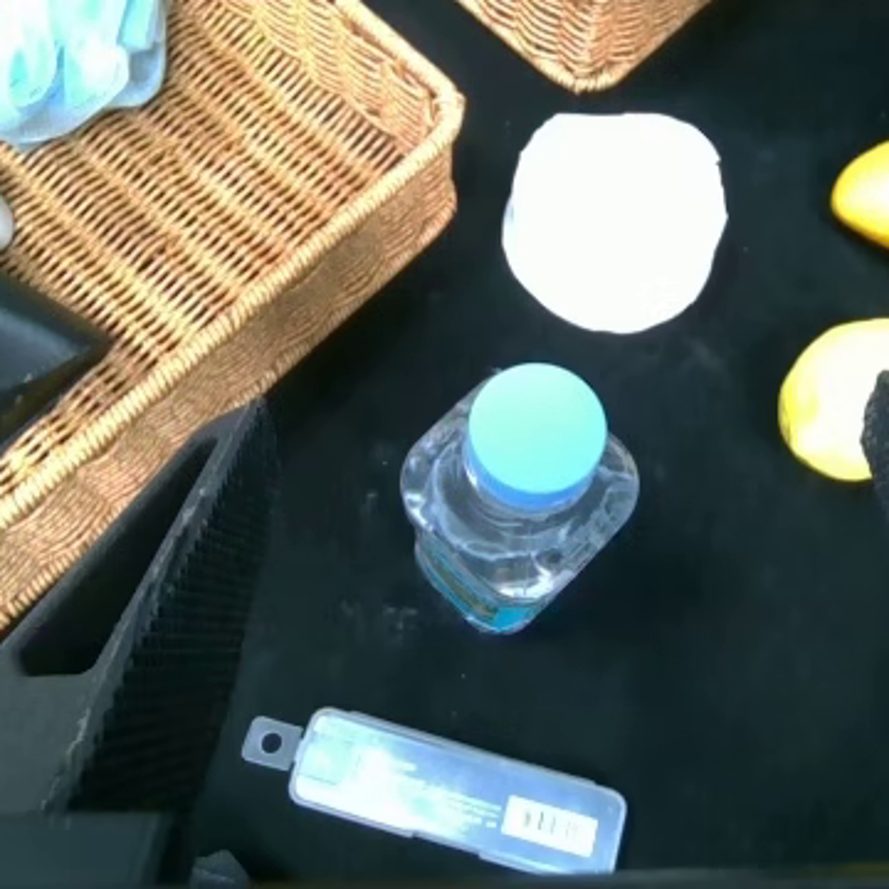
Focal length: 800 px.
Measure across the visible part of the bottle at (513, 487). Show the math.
Real span ~ 5.5 cm
Edge pixels: (443, 417), (588, 562)
Apparent span = sqrt((588 - 443)**2 + (562 - 417)**2) = 205 px
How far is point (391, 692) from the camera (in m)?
0.315
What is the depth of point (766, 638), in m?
0.331
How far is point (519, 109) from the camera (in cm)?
40.4
